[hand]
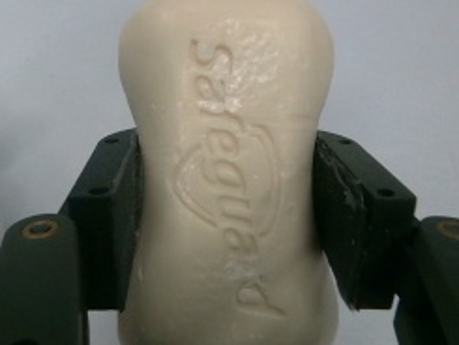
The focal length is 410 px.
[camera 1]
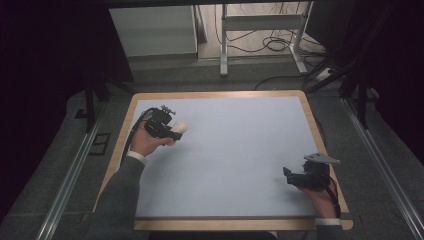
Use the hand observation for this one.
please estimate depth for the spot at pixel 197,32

8.8 cm

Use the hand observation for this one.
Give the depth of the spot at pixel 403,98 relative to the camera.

20.9 cm

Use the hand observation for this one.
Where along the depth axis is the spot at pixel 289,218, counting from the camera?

9.3 cm

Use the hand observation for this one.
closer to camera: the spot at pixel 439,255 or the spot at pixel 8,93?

the spot at pixel 439,255

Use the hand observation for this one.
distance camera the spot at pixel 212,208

8.9 cm

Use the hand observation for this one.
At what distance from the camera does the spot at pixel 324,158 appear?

9.6 cm

